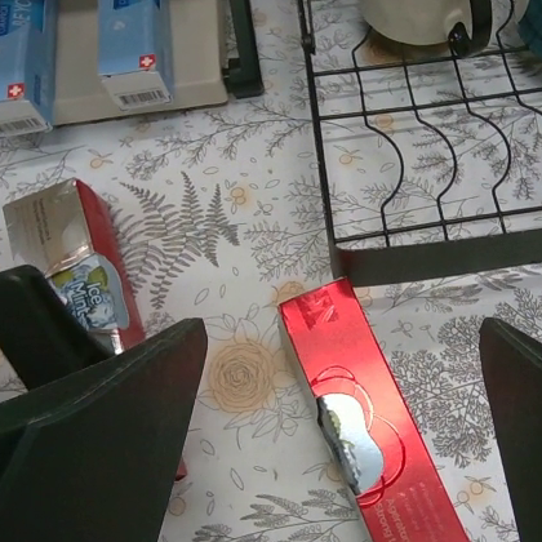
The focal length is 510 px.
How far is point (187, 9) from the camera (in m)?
0.374
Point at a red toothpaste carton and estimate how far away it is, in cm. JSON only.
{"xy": [364, 389], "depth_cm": 25.0}
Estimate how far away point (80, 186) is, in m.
0.306
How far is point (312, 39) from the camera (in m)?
0.308
